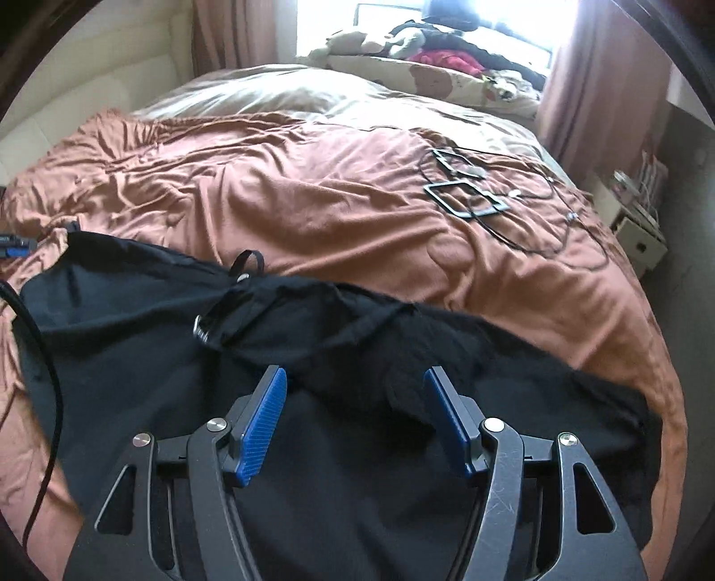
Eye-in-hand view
The spot at pixel (x=252, y=309) appears at a camera distance of 8.6 inches.
In the depth comparison of the spot at pixel (x=422, y=476) and the spot at pixel (x=182, y=282), the closer one is the spot at pixel (x=422, y=476).
The camera sees the spot at pixel (x=410, y=390) at a depth of 7.0 inches.
Measured from the camera, the closer of the spot at pixel (x=196, y=420) and the spot at pixel (x=266, y=496) is the spot at pixel (x=266, y=496).
The distance from the spot at pixel (x=182, y=282) to the spot at pixel (x=196, y=420) is 6.0 inches.
Seen from the camera, the spot at pixel (x=486, y=465) lies at a depth of 2.4 inches.
From the spot at pixel (x=486, y=465) to the spot at pixel (x=266, y=496) it is 5.2 inches.
